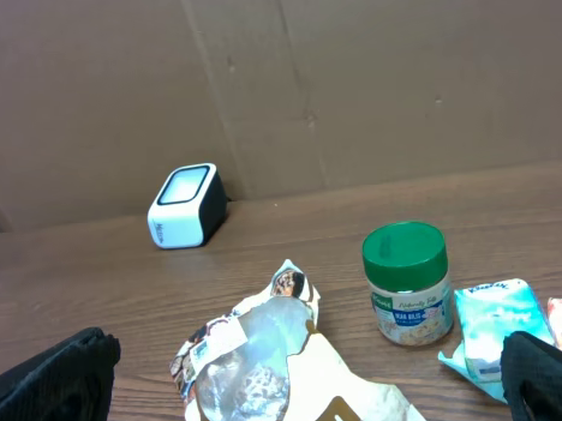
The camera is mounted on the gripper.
For the quickest grab of the green lid, should the gripper parked at the right or left edge of the picture be used? right
Would turning the camera to the right make the green lid drift toward the edge of the frame? no
